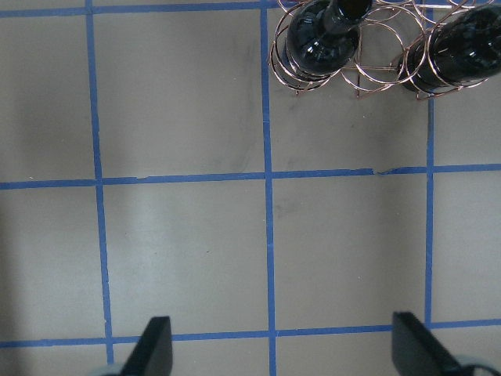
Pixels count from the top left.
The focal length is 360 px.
My fingers reach the bottle at pixel (322, 33) once I move 5.1 cm right, 18.2 cm up and 18.2 cm forward.
